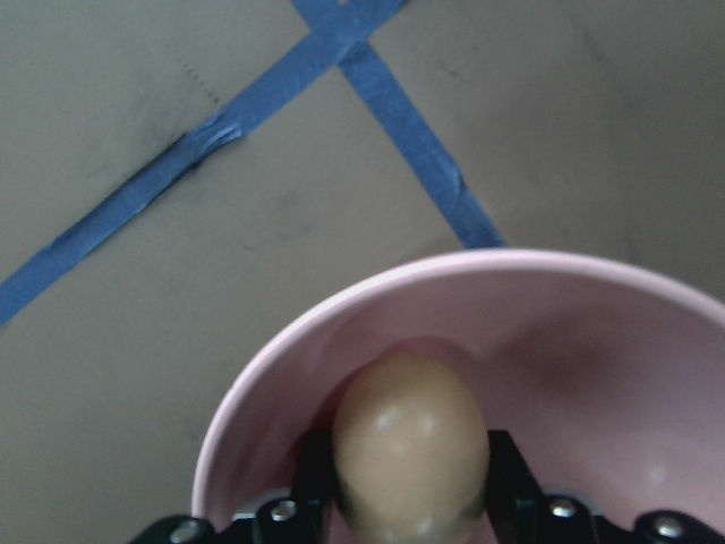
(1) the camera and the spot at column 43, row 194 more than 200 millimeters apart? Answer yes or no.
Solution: No.
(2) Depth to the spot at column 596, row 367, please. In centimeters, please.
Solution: Roughly 14.0 centimeters.
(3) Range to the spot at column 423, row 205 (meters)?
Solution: 0.145 meters.
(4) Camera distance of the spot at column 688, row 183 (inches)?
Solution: Maybe 5.3 inches.
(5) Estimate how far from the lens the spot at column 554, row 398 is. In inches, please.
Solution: The camera is 5.9 inches from the spot at column 554, row 398.
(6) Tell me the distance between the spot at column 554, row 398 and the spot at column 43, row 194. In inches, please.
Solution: I'd say 6.5 inches.
